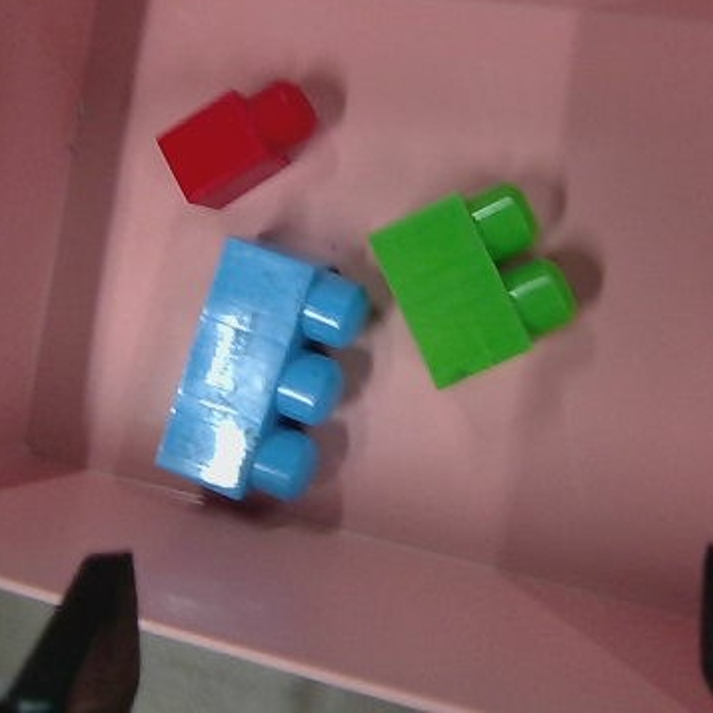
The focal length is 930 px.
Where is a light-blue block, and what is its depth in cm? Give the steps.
Position in the image: (254, 374)
Opposite edges: (222, 494), (303, 260)
Apparent size = √((303 − 222)² + (494 − 260)²) = 248 px
True size ≈ 9.5 cm
Distance from the camera = focal length × true size ÷ apparent size = 930 × 9.5 ÷ 248 = 35.6 cm
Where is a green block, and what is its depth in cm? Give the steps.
Position in the image: (472, 312)
Opposite edges: (439, 200), (512, 356)
Apparent size = √((512 − 439)² + (356 − 200)²) = 172 px
True size ≈ 6.2 cm
Distance from the camera = focal length × true size ÷ apparent size = 930 × 6.2 ÷ 172 = 33.5 cm
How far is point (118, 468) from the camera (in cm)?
40.0
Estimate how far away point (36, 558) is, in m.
0.319
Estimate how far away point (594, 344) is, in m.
0.355
